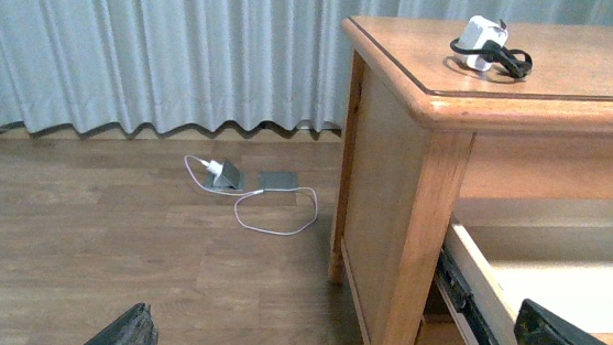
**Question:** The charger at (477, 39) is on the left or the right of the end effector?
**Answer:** right

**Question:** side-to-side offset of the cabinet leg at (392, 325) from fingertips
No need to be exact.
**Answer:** right 11cm

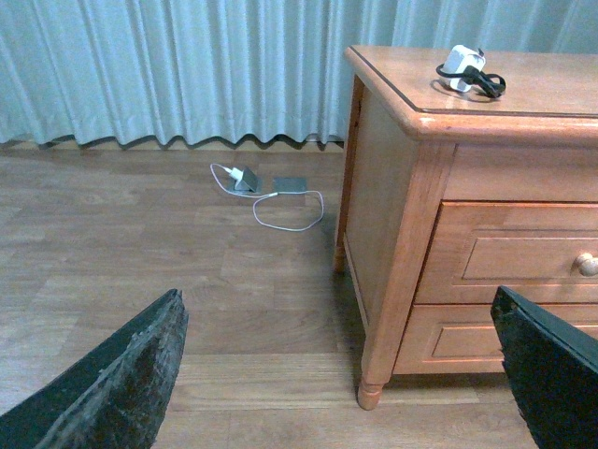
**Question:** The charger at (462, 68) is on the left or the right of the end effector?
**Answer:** right

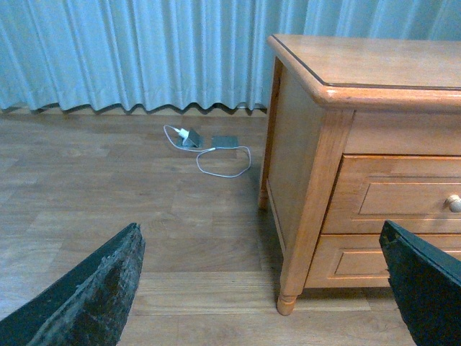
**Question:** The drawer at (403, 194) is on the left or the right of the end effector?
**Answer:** right

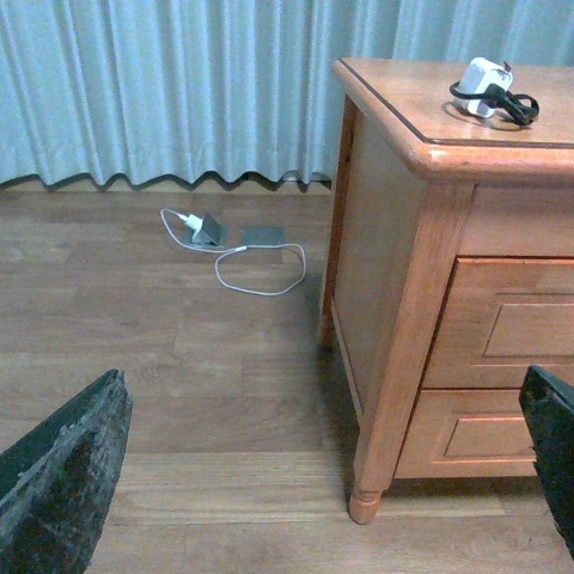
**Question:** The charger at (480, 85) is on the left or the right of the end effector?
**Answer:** right

